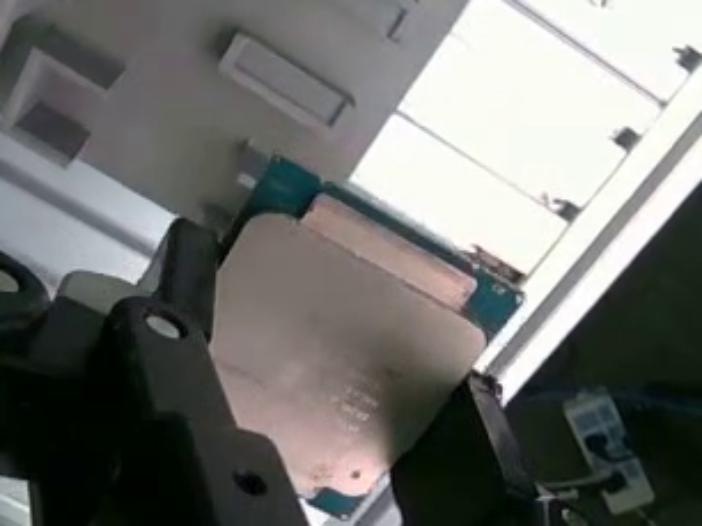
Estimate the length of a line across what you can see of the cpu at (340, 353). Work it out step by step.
Actual size ≈ 4.1 cm
Opposite edges: (220, 281), (437, 411)
Size in the image = √((437 - 220)² + (411 - 281)²) = 253 px
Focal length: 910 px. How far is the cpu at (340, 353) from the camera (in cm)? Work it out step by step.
Distance from the camera = focal length × actual size / size in the image = 910 × 4.1 / 253 = 14.7 cm
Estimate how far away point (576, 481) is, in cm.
147.2
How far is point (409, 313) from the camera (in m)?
0.137
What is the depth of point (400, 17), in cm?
36.3
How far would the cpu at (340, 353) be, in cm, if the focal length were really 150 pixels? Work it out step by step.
Distance from the camera = focal length × actual size / size in the image = 150 × 4.1 / 253 = 2.4 cm
